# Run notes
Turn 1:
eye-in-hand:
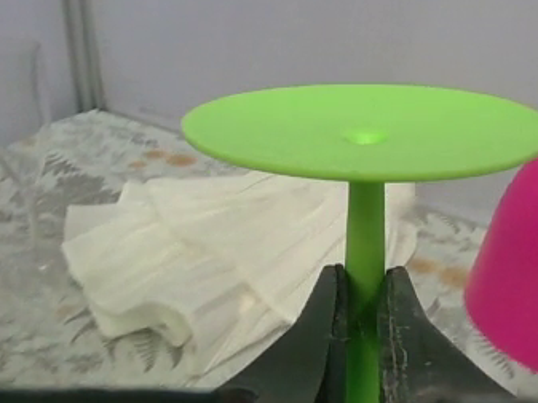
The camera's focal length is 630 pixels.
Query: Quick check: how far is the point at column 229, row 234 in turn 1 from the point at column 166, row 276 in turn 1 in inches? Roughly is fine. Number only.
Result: 3
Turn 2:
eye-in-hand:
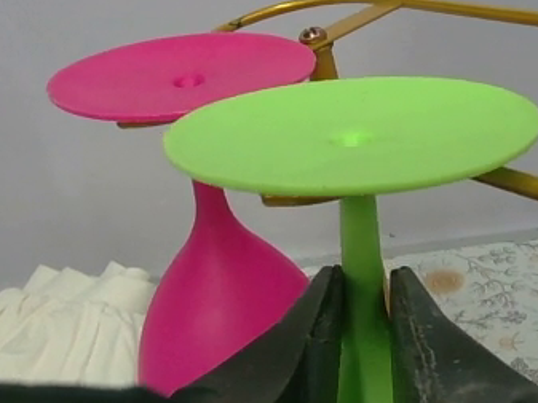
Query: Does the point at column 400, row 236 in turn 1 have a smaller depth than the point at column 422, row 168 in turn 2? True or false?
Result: False.
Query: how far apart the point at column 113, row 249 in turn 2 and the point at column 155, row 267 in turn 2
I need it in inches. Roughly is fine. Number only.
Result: 2
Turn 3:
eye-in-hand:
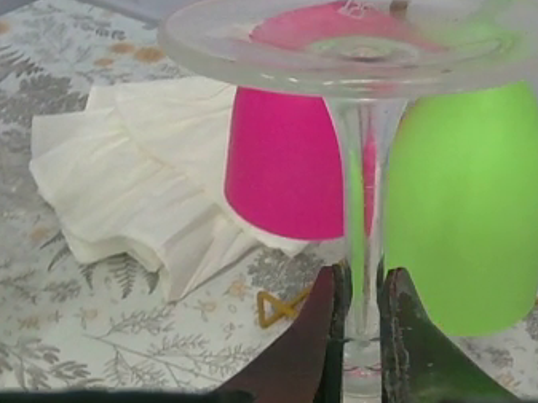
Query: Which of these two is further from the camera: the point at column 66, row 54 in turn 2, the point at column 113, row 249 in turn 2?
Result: point at column 113, row 249 in turn 2
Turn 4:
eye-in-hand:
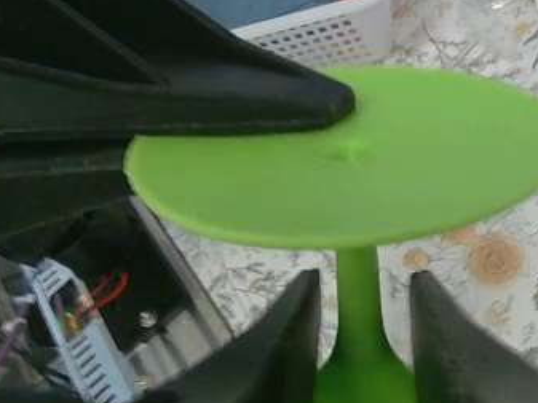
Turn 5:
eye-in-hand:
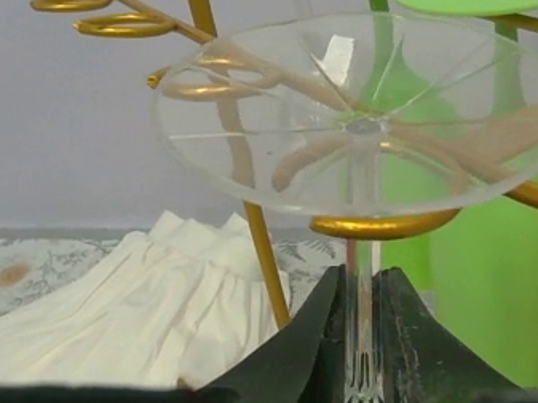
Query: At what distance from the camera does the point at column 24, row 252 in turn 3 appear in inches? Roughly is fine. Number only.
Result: 22
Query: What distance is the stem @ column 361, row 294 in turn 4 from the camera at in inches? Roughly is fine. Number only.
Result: 5
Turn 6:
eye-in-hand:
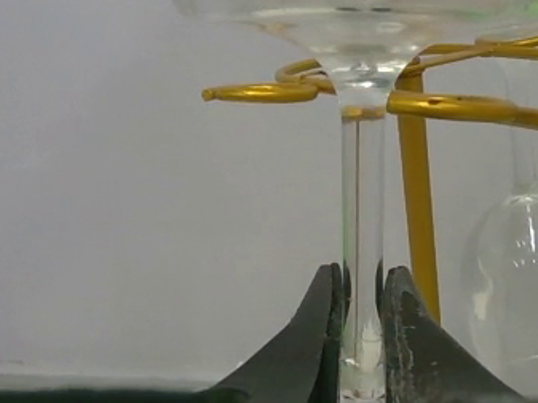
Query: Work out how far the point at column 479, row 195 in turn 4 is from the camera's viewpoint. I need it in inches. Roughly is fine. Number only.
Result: 3
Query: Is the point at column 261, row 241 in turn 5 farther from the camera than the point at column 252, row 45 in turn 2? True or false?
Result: True.
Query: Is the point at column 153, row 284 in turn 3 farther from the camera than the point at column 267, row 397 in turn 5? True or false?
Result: True.
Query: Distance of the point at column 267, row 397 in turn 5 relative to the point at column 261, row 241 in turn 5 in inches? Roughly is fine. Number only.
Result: 12
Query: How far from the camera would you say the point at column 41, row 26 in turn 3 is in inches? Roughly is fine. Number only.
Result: 34
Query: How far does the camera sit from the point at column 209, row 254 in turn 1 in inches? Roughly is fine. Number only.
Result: 22
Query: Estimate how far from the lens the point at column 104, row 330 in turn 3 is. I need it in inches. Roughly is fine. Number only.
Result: 19
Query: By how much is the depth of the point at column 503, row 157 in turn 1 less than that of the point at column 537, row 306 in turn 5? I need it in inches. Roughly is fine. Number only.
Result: 5
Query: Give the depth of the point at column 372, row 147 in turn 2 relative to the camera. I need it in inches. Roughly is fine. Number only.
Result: 5
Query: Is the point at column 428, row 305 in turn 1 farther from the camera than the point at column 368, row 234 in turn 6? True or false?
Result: True.
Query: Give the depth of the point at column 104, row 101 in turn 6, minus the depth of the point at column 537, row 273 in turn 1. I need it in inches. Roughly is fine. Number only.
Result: 13
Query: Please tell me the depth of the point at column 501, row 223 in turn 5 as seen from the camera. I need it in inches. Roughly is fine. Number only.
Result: 9
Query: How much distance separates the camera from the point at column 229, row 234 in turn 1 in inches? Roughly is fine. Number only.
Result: 23
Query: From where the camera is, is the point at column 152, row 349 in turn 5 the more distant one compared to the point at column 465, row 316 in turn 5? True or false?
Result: True.
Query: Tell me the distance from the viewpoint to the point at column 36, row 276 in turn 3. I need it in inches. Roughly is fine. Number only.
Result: 21
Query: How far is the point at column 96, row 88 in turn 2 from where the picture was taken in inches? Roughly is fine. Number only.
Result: 7
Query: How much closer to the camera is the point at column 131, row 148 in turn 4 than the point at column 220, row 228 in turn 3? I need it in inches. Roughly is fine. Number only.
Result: 16
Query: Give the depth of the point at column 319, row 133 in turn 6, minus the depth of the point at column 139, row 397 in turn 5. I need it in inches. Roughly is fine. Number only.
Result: 18
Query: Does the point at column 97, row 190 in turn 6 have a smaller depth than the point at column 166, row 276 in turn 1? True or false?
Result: False.
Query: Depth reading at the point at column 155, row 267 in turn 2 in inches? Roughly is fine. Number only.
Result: 30
